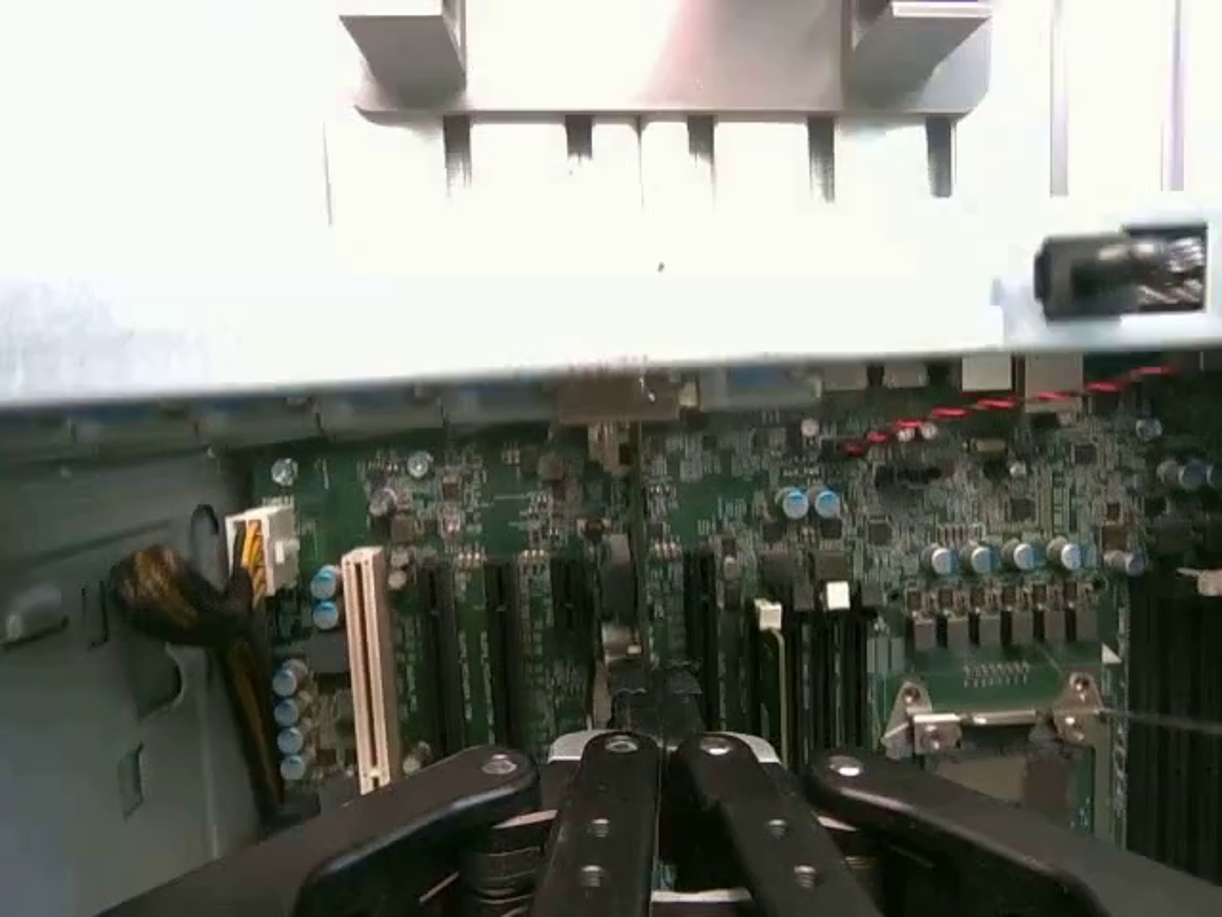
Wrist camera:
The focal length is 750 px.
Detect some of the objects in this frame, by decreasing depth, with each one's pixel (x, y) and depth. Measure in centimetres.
1. black memory slot: [1179, 805]; 24.4 cm
2. green computer motherboard: [938, 575]; 23.8 cm
3. black memory slot: [852, 639]; 23.3 cm
4. blue capacitor: [1125, 562]; 23.2 cm
5. blue capacitor: [294, 767]; 23.1 cm
6. blue capacitor: [1066, 554]; 23.0 cm
7. black memory slot: [506, 656]; 22.9 cm
8. blue capacitor: [825, 503]; 22.9 cm
9. blue capacitor: [289, 677]; 22.8 cm
10. blue capacitor: [793, 503]; 22.8 cm
11. blue capacitor: [325, 614]; 22.7 cm
12. black memory slot: [699, 564]; 22.7 cm
13. blue capacitor: [325, 583]; 22.6 cm
14. black memory slot: [436, 579]; 22.5 cm
15. white expansion slot: [369, 629]; 22.2 cm
16. silver metal bracket: [421, 56]; 22.1 cm
17. white power connector: [277, 524]; 21.6 cm
18. black cable bundle: [163, 597]; 16.6 cm

